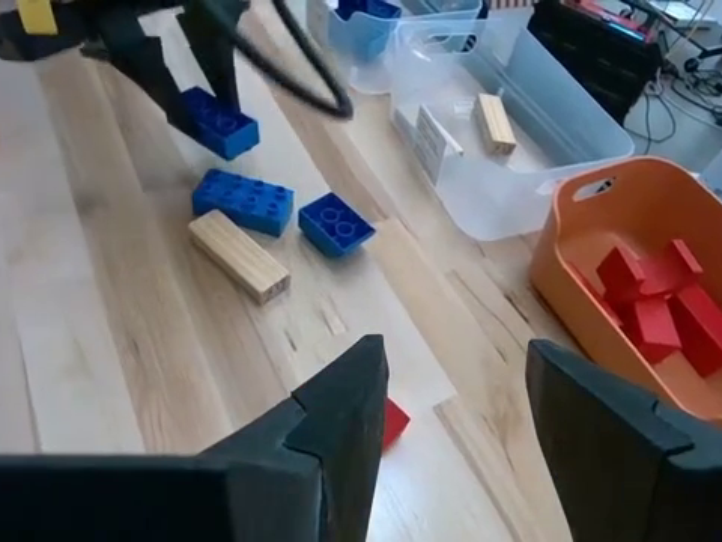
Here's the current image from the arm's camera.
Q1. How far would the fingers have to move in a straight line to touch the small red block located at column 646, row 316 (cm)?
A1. About 28.4 cm.

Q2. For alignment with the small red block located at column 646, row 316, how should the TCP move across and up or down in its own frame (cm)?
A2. Right 15.3 cm, then down 9.4 cm.

